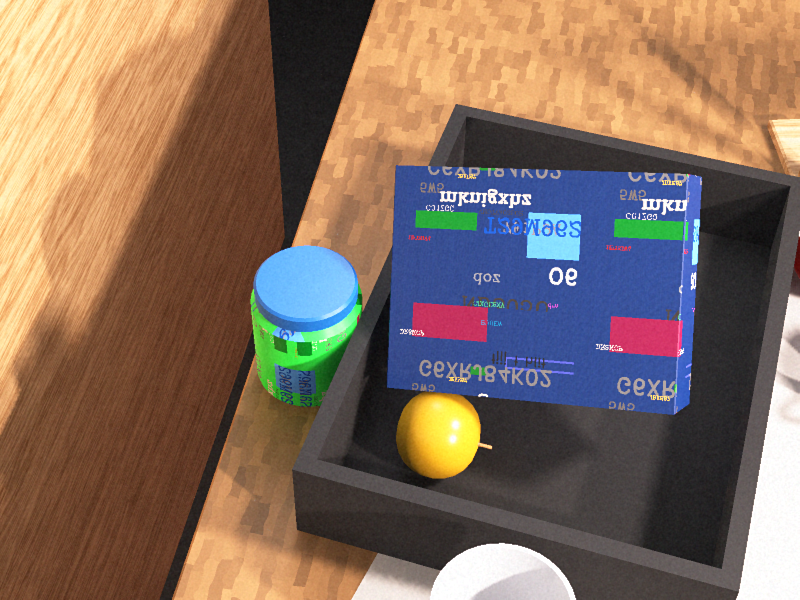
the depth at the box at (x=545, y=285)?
93.2 centimetres
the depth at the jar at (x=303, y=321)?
96.8 centimetres
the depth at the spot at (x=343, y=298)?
98.1 centimetres
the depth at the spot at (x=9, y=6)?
109.7 centimetres
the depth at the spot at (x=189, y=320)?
177.8 centimetres
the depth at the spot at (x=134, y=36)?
140.4 centimetres
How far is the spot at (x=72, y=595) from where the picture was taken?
147.3 centimetres
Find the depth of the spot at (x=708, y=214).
115.4 centimetres
